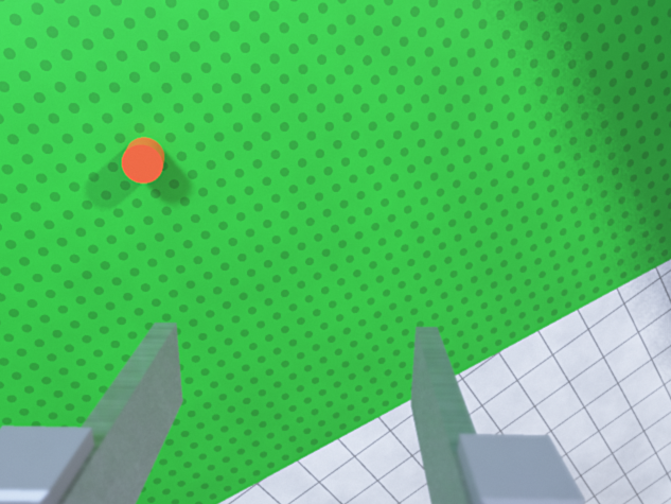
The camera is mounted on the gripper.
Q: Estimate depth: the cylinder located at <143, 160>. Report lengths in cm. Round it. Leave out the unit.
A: 31
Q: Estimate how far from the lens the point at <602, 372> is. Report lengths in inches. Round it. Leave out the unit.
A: 19
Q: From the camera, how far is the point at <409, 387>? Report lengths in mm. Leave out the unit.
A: 432
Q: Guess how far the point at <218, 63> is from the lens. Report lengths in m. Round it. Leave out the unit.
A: 0.32
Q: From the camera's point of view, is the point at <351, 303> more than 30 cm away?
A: Yes.
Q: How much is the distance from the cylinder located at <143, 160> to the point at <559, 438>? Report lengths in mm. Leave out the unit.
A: 405
